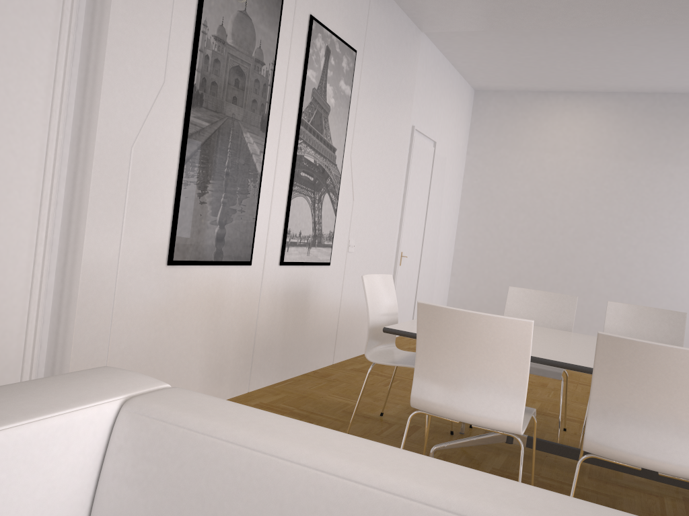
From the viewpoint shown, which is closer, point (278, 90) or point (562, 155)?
point (278, 90)

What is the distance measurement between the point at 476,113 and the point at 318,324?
17.2ft

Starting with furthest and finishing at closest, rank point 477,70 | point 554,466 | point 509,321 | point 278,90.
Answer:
point 477,70 > point 278,90 > point 554,466 > point 509,321

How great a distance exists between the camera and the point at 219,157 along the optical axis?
3.46m

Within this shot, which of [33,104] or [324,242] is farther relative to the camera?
[324,242]

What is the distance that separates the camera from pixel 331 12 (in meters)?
4.45

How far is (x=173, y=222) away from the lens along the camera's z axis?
319 cm

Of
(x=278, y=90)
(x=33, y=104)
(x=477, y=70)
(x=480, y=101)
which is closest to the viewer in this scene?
(x=33, y=104)

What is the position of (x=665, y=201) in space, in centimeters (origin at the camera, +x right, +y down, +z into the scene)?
(420, -57, 779)

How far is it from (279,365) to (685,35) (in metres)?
5.05

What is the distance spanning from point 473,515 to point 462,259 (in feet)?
27.3

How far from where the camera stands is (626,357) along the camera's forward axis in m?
2.15

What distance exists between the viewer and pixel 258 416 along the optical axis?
3.27 feet

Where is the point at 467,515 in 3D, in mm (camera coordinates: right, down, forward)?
(155, 342, 754)

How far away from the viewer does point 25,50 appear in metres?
2.51

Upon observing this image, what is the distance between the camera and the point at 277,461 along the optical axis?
0.87 m

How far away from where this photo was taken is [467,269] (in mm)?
8885

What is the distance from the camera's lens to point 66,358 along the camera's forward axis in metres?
2.73

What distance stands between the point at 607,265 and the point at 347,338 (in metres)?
4.43

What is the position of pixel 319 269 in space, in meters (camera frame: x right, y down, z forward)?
(-0.20, 0.19, 4.78)

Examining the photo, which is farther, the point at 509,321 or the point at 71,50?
the point at 71,50

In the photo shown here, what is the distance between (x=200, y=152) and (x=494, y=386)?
6.53 feet

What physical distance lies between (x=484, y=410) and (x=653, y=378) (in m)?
0.63
